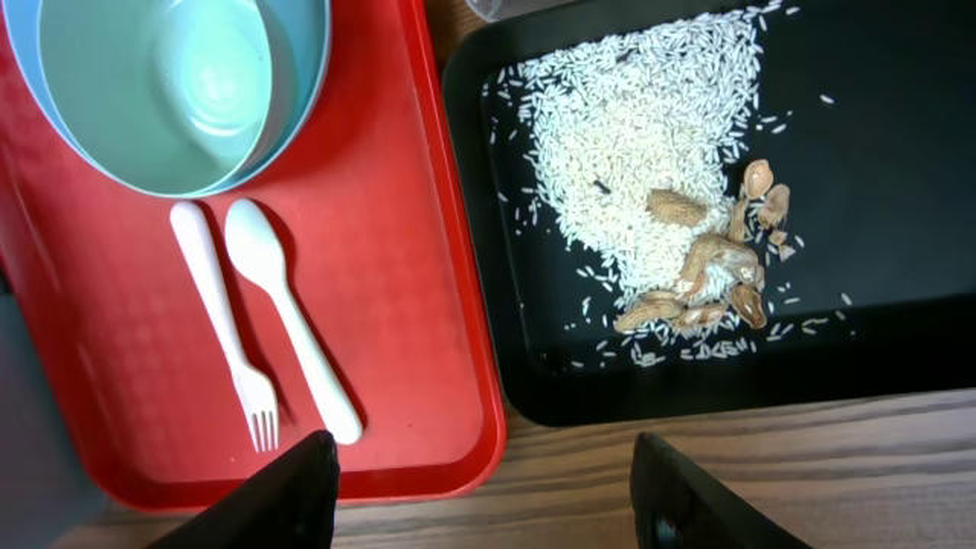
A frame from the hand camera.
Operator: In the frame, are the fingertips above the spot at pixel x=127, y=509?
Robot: yes
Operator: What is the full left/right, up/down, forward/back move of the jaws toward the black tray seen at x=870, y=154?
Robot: right: 0.175 m, up: 0.028 m, forward: 0.155 m
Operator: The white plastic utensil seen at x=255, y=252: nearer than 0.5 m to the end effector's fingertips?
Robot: yes
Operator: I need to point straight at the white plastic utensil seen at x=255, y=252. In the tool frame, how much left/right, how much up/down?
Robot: left: 0.131 m, down: 0.035 m
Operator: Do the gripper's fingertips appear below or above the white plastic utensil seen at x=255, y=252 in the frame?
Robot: below
